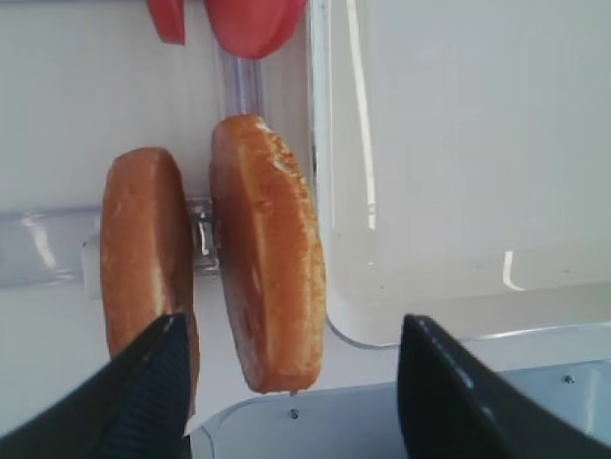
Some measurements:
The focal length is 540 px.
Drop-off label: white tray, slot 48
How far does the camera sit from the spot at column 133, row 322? About 14.4cm
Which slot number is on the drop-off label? The drop-off label says slot 48.
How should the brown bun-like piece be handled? Grip it gently by its sides so it isn't squashed or dented.
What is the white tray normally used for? A tray like this is normally used for holding or carrying items.
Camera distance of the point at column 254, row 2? About 16.1cm
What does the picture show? Two brown, bun-like pieces stand on edge by clear bars, with red objects above them, an empty white tray to the right and dark gripper fingers at the bottom.
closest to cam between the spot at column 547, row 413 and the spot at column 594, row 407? The spot at column 547, row 413
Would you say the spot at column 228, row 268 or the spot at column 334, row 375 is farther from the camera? The spot at column 334, row 375
